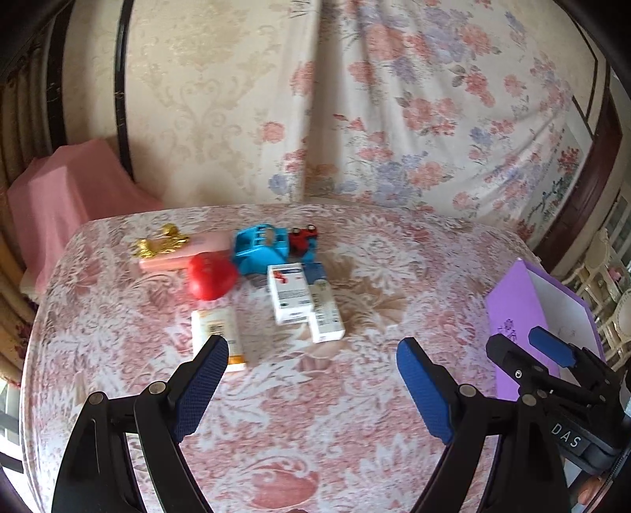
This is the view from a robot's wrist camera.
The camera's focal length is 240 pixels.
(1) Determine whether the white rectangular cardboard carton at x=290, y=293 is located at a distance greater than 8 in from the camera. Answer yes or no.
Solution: yes
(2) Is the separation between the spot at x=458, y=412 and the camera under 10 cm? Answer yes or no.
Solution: yes
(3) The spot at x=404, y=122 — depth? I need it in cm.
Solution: It's 55.1 cm away.
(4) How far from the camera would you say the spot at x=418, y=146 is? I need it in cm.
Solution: Around 61.0 cm.
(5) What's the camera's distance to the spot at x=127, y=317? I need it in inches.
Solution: About 10.0 in.
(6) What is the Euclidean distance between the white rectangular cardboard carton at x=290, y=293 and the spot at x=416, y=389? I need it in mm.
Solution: Approximately 207 mm.
